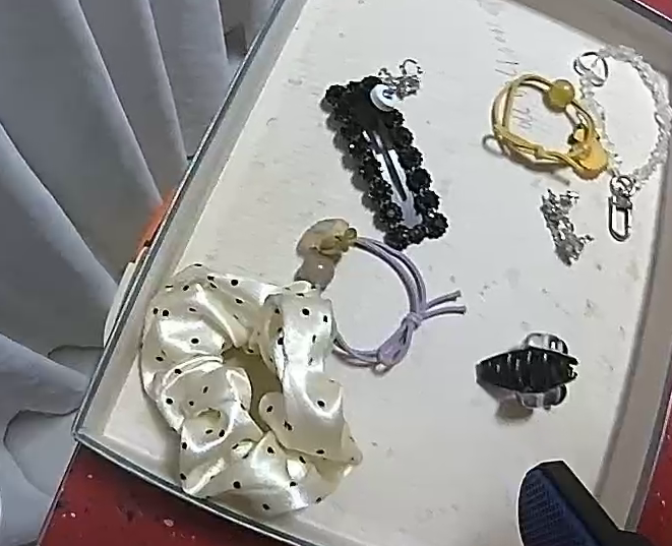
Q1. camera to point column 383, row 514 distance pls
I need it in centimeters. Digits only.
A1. 23.5

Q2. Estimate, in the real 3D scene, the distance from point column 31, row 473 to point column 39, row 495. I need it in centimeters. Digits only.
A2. 3.7

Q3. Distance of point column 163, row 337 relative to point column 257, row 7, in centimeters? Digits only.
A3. 69.1

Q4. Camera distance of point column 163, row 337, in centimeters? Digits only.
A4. 22.6

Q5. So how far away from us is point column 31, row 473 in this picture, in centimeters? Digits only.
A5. 72.0

